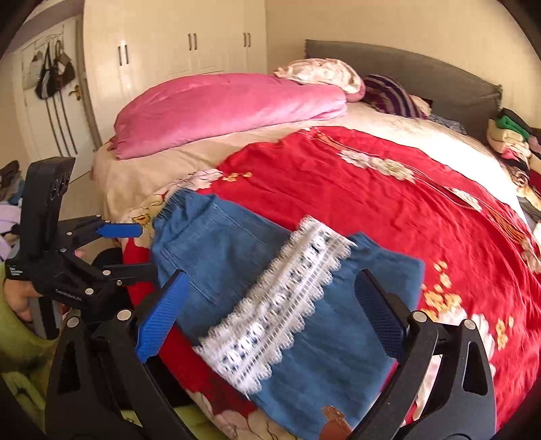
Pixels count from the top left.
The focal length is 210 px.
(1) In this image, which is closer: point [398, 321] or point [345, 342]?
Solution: point [398, 321]
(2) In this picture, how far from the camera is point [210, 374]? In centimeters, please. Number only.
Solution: 16.5
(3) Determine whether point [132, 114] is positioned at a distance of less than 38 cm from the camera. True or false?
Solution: false
